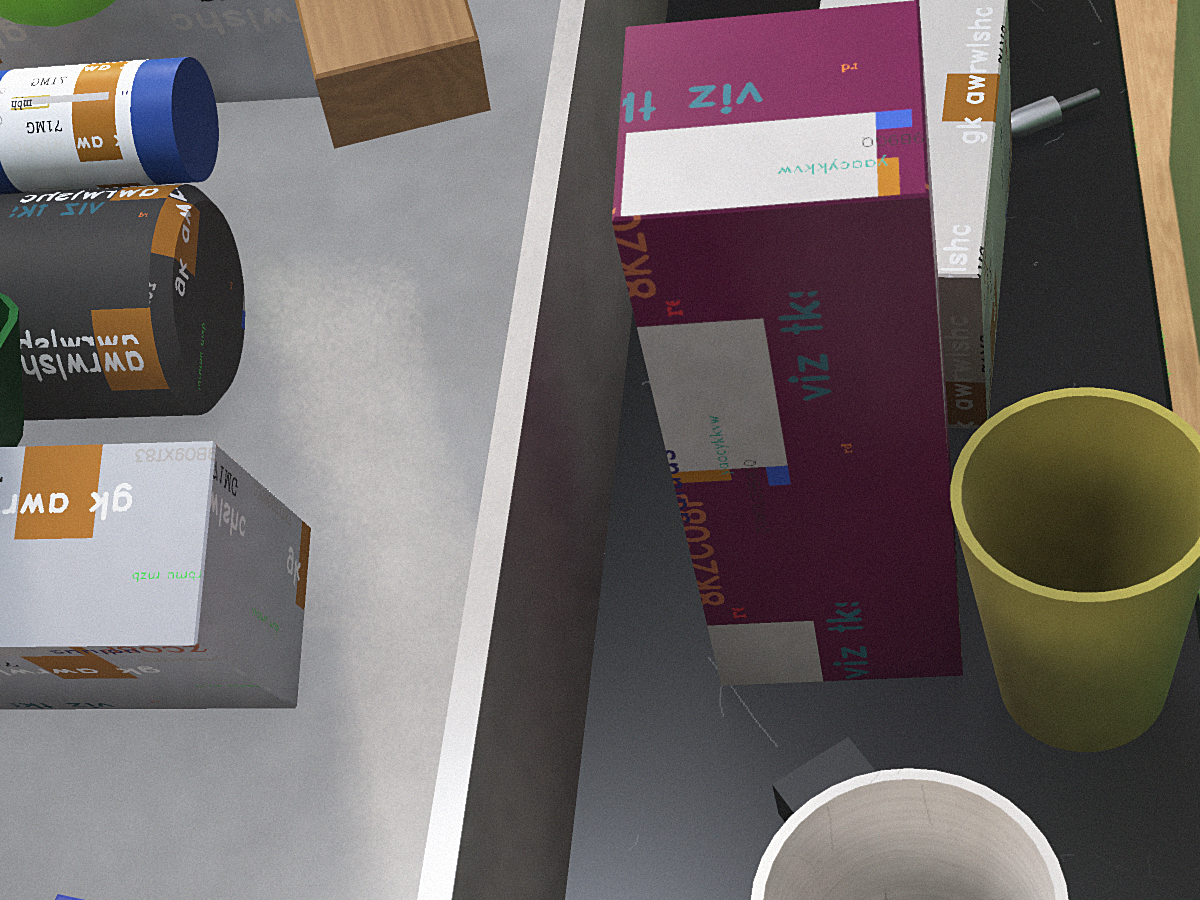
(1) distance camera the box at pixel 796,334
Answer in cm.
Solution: 55.3
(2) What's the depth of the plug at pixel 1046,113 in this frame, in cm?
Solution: 80.9
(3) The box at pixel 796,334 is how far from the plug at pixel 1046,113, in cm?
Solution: 29.8
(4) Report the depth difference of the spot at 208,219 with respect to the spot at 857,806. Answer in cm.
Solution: 21.7
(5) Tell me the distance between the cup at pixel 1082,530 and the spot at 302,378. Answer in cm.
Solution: 29.8
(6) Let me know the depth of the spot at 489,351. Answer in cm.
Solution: 79.2
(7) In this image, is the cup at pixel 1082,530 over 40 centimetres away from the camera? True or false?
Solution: True.
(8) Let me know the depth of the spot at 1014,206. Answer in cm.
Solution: 79.6
